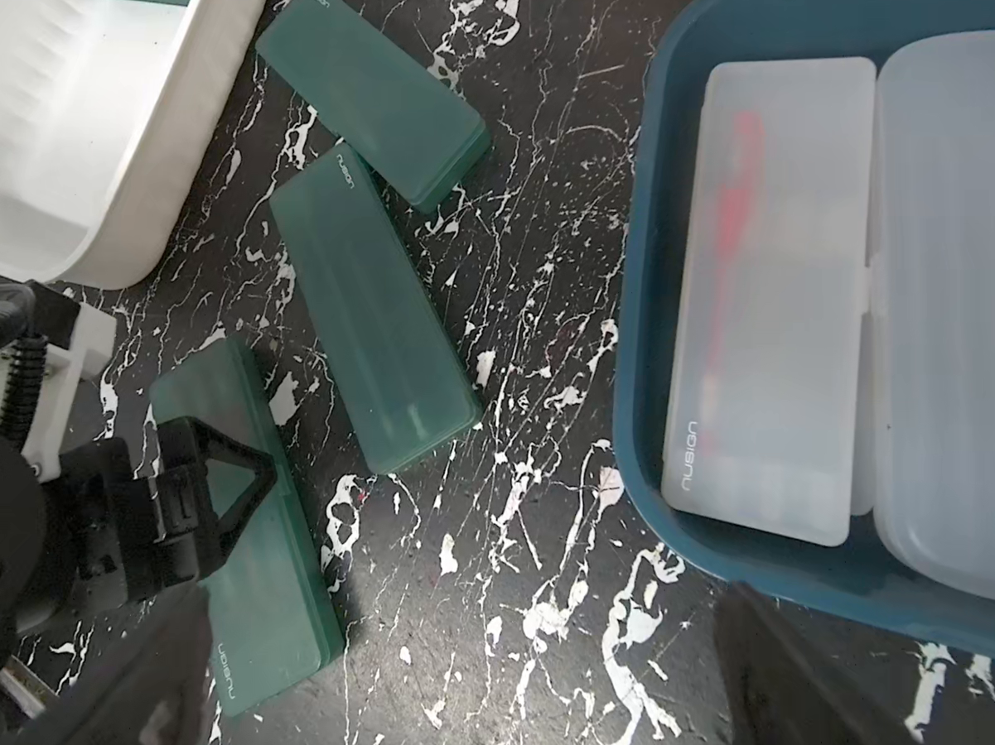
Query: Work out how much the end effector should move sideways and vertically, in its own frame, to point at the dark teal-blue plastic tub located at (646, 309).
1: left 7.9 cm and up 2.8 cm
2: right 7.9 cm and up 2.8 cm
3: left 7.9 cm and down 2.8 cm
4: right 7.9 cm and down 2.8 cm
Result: 4: right 7.9 cm and down 2.8 cm
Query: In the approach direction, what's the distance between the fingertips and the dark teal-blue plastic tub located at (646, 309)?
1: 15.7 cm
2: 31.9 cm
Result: 1: 15.7 cm
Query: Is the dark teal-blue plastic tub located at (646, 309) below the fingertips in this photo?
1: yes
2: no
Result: 2: no
